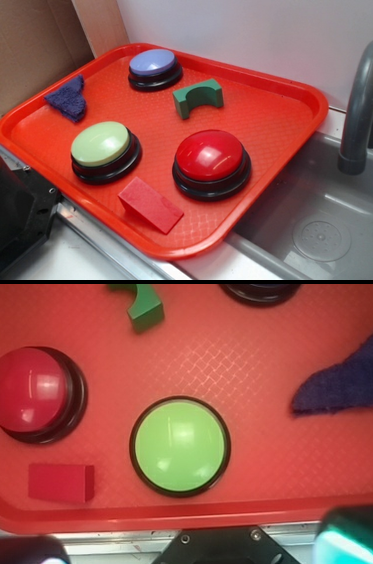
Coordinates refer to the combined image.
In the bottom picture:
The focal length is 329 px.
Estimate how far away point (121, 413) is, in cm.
29.8
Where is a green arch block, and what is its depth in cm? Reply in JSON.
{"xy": [135, 290], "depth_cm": 29.5}
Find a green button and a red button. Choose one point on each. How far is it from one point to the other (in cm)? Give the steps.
Green button: at (179, 444), depth: about 26.3 cm
Red button: at (32, 391), depth: about 26.4 cm
Difference in the image plane: about 12.9 cm
Depth difference = 26.4 - 26.3 = 0.1 cm
Total distance = sqrt(difference in the image plane^2 + depth difference^2) = sqrt(12.9^2 + 0.1^2) = 12.9 cm
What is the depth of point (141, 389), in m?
0.300
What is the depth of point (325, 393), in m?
0.289
